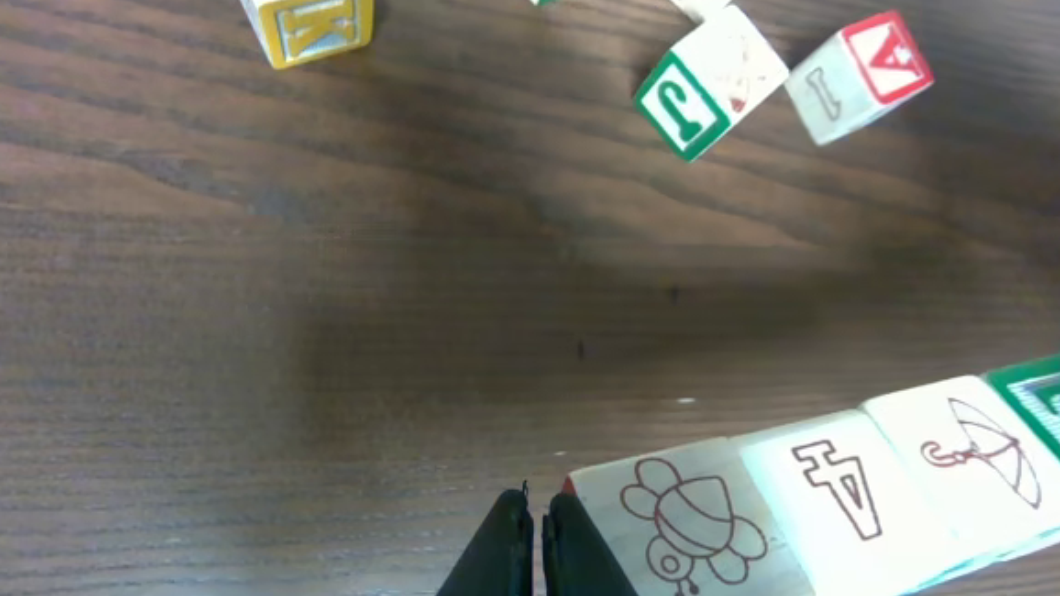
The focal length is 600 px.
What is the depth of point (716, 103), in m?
0.176
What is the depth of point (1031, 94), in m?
0.262
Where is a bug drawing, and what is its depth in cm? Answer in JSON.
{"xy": [706, 534], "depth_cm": 9.2}
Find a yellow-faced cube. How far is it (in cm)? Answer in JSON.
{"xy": [310, 19], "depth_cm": 15.8}
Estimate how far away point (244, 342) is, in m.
0.156
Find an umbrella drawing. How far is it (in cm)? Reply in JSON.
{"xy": [996, 448], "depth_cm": 10.9}
